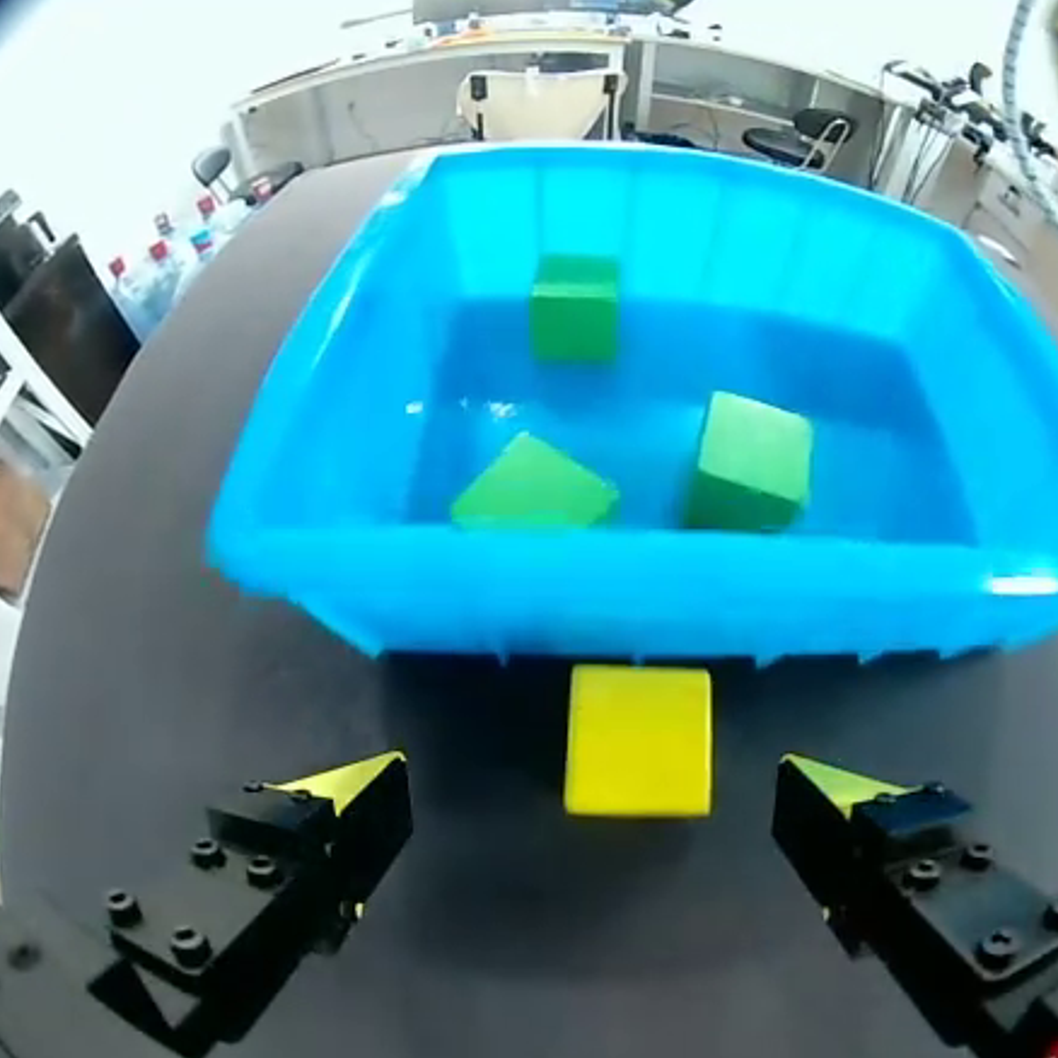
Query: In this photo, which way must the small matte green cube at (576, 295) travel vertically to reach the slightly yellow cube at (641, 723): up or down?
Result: down
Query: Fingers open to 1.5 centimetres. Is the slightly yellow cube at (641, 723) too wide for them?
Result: yes
